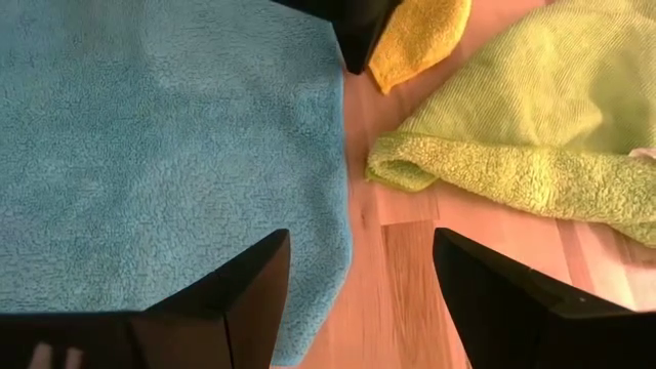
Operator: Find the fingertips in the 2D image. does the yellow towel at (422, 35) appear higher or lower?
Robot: The yellow towel at (422, 35) is higher in the 2D image.
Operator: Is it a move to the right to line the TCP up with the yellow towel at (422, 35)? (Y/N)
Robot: Y
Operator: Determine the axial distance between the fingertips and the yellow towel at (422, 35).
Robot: Looks like 7.6in.
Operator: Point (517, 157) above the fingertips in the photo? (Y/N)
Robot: Y.
